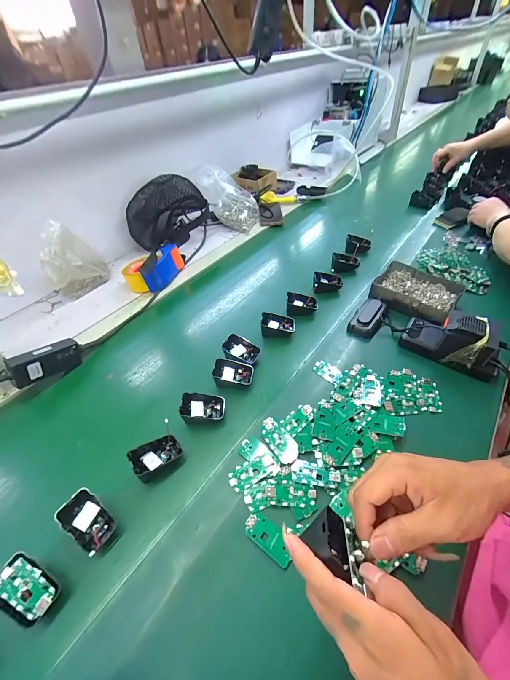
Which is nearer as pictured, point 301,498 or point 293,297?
point 301,498

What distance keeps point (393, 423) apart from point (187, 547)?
32.6 cm

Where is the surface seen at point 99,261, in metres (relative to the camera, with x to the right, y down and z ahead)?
(-0.424, -0.213, 0.801)

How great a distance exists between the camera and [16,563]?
334 mm

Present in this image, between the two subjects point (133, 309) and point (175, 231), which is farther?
point (175, 231)

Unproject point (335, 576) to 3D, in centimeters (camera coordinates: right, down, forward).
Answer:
(5.6, 16.6, 20.7)

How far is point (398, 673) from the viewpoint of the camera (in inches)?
6.93

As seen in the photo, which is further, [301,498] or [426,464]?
[301,498]

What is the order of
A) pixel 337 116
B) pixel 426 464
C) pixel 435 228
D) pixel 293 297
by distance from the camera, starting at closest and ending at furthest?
pixel 426 464 < pixel 293 297 < pixel 435 228 < pixel 337 116

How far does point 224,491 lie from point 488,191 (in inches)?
50.31

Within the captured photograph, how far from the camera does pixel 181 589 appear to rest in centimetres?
33.3

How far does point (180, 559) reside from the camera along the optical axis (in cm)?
35.2

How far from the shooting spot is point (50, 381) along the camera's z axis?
0.55 m

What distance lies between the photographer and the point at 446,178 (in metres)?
1.13

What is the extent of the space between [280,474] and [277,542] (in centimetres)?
7.8

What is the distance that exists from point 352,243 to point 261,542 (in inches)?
28.69

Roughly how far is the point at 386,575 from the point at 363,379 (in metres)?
0.32

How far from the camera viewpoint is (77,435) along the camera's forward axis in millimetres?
592

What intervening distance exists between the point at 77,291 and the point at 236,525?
0.70 metres

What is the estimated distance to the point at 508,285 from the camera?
26.75 inches

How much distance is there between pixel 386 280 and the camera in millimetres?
664

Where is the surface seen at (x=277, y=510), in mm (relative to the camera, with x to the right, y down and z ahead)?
(29, 218, 375)

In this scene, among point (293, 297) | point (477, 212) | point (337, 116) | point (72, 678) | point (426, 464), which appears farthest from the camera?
point (337, 116)
